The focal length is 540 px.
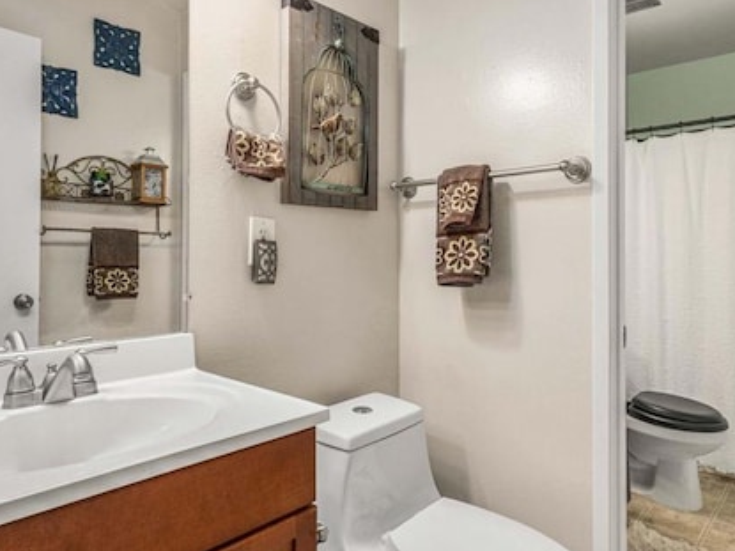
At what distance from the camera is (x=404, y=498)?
1415mm

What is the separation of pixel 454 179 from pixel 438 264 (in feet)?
0.83

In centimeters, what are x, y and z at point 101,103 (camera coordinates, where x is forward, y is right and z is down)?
(117, -57, -37)

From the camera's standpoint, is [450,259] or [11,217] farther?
[450,259]

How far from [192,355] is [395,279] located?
2.62 feet

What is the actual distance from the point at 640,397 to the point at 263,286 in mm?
2030

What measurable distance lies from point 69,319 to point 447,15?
4.62ft

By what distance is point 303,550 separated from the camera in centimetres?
89

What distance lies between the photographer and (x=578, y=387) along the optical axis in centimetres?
144

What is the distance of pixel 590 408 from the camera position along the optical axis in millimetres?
1415

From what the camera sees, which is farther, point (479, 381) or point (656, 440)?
point (656, 440)

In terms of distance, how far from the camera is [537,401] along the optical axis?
153 centimetres

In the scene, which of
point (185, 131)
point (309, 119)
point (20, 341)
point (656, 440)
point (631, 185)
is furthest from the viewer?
point (631, 185)

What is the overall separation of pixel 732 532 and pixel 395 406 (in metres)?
1.73

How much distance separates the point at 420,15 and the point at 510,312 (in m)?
1.02

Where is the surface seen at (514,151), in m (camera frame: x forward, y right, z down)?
(1.58, 0.42, -0.35)

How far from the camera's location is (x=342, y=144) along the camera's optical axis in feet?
5.39

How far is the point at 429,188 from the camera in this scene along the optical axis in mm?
1775

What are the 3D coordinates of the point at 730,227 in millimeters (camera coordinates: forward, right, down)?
(2798, 1839, -237)

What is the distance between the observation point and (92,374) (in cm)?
106

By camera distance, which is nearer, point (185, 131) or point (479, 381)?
point (185, 131)

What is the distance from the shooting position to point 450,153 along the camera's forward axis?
172 cm

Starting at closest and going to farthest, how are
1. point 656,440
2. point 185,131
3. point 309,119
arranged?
point 185,131
point 309,119
point 656,440
